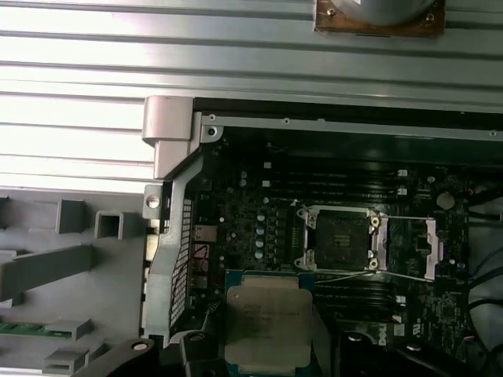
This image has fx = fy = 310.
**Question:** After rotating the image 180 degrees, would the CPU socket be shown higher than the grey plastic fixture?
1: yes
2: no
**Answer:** 1

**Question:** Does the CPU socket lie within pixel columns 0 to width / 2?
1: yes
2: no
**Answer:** 2

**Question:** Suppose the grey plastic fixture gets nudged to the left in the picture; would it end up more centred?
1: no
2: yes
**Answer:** 2

